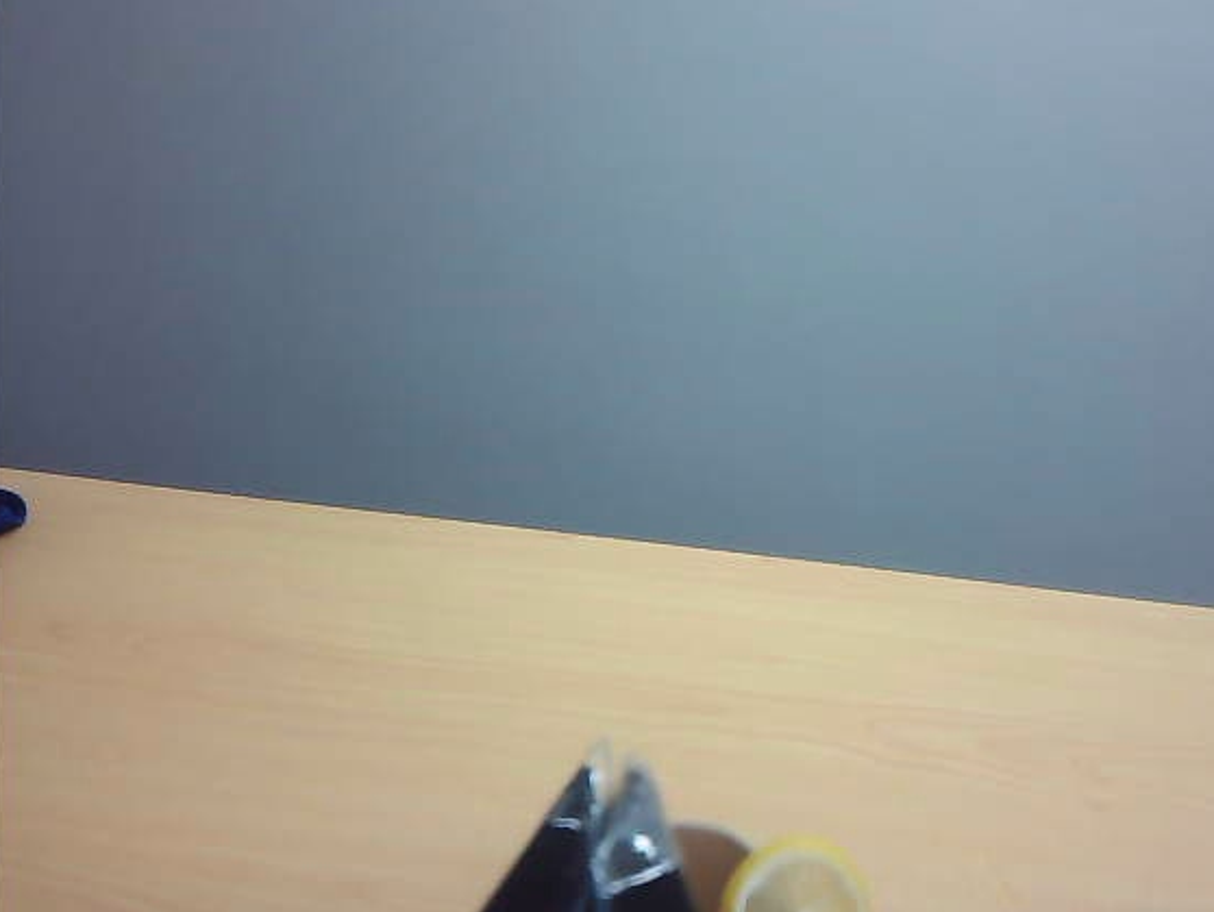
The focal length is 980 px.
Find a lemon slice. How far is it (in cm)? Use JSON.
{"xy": [797, 895], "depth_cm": 33.6}
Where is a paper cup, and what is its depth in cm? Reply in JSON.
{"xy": [705, 854], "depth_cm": 37.2}
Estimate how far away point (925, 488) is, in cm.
73.5
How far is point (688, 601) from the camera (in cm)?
69.0
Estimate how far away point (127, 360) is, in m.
0.74
